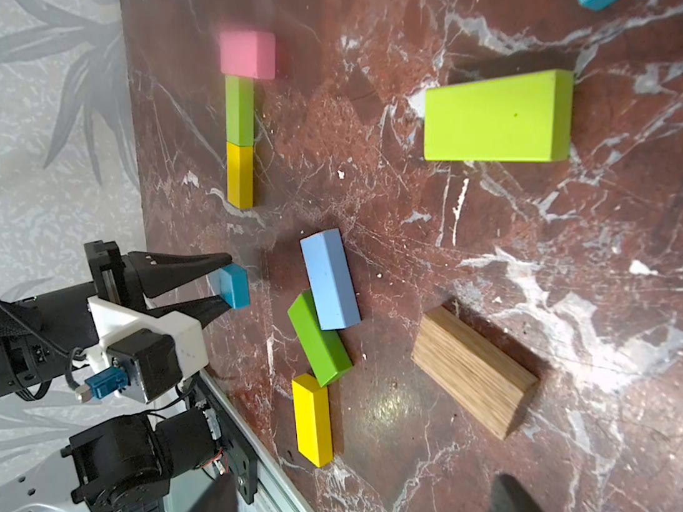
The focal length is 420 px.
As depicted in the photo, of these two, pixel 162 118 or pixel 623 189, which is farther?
pixel 162 118

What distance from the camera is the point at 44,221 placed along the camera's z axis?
2.127ft

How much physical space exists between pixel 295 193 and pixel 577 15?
21.1cm

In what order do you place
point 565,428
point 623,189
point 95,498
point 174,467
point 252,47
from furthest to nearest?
point 174,467 → point 95,498 → point 252,47 → point 565,428 → point 623,189

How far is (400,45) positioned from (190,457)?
473 mm

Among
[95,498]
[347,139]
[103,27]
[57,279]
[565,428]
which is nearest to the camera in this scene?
[565,428]

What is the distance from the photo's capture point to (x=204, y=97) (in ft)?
1.36

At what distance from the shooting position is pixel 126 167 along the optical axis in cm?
68.9

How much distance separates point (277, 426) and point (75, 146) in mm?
503

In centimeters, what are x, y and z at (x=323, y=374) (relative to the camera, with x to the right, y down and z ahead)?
(-1.2, 7.9, 30.5)

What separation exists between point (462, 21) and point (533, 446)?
0.18 metres

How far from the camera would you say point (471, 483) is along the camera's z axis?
230 millimetres

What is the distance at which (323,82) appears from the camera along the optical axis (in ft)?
0.88

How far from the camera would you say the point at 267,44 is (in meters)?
0.30

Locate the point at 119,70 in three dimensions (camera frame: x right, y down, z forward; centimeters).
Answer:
(-32.9, -25.8, 64.0)

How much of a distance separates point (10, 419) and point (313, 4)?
0.78 meters

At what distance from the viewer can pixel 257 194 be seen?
1.204 feet

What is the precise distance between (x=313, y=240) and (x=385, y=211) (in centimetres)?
5.9

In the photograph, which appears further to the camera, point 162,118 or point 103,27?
point 103,27

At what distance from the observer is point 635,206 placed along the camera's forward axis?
5.71 inches

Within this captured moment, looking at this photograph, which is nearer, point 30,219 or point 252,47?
point 252,47

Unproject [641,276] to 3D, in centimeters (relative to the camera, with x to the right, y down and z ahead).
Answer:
(10.9, 0.7, 14.7)

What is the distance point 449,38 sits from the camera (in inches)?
7.53
